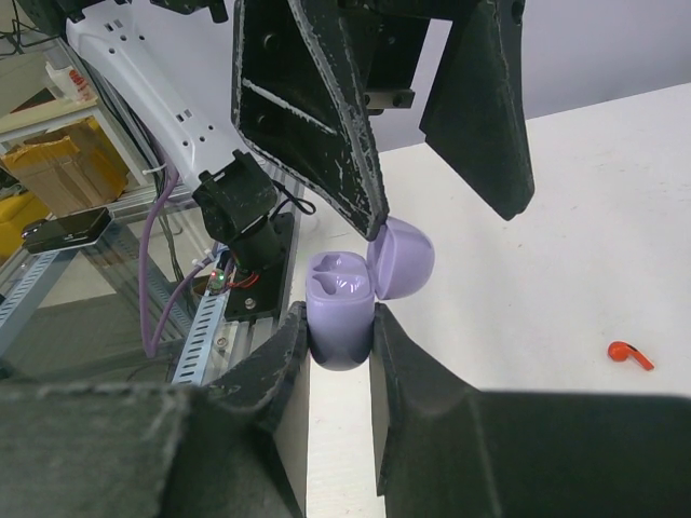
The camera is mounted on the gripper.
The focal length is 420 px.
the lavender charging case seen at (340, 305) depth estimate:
0.11 m
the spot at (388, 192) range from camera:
0.61 m
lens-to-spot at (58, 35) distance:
0.41 m
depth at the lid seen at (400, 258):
0.12 m
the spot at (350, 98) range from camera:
0.13 m
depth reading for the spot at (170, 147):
0.44 m
